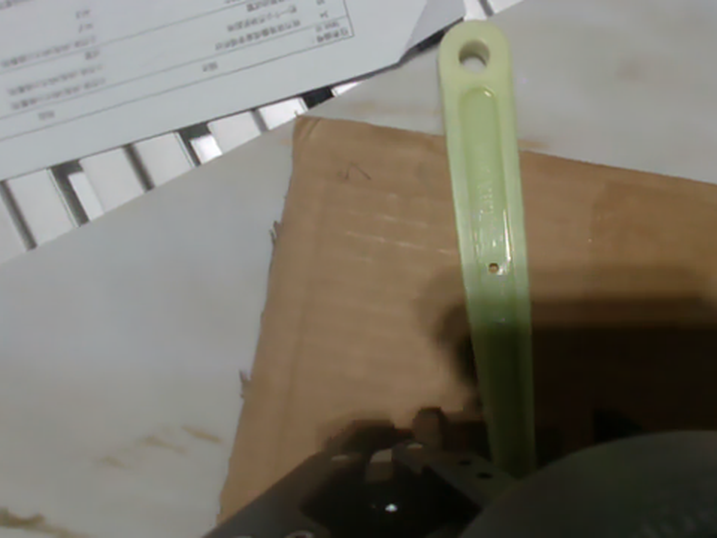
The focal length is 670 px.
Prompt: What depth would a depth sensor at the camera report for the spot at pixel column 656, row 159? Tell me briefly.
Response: Roughly 234 millimetres.

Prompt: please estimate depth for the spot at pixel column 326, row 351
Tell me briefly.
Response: About 235 millimetres.

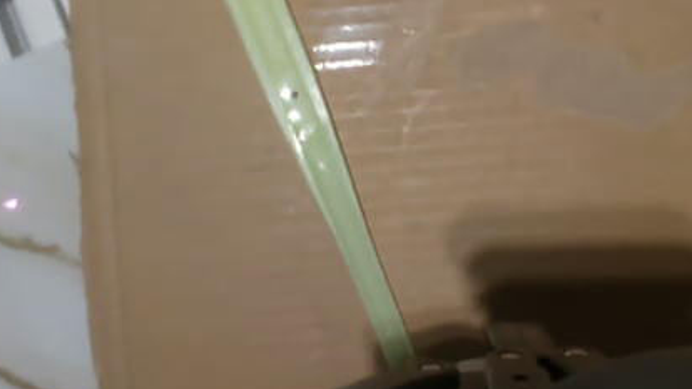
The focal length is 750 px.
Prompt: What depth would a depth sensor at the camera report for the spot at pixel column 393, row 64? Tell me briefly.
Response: Roughly 324 millimetres.

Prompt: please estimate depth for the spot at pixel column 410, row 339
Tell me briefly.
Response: About 325 millimetres.

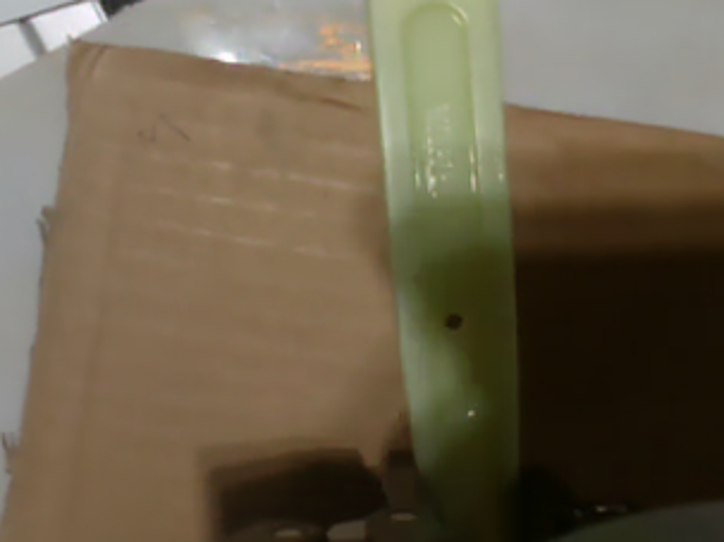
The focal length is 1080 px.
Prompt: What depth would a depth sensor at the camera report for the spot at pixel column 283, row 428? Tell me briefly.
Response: Roughly 244 millimetres.

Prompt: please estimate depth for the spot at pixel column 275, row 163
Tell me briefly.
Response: About 239 millimetres.

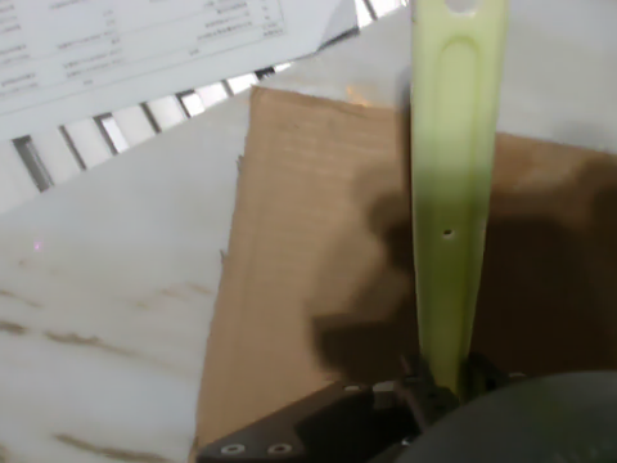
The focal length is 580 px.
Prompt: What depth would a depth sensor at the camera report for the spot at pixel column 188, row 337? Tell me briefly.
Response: Roughly 334 millimetres.

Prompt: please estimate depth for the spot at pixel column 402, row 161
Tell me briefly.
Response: About 318 millimetres.

